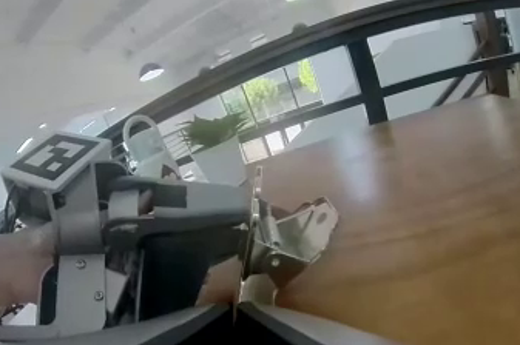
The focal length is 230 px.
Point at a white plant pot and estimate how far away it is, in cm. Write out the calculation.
Location: (222, 165)
Endpoints: (202, 173), (243, 158)
Size in pixels = sqrt((243 - 202)**2 + (173 - 158)**2) = 44 px
Physical size ~ 8.6 cm
Distance from the camera = focal length * physical size / size in pixels = 230 * 8.6 / 44 = 45.0 cm
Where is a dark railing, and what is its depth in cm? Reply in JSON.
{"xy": [351, 31], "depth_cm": 51.6}
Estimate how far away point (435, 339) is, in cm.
9.3
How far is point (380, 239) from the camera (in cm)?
18.5
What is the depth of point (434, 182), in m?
0.215
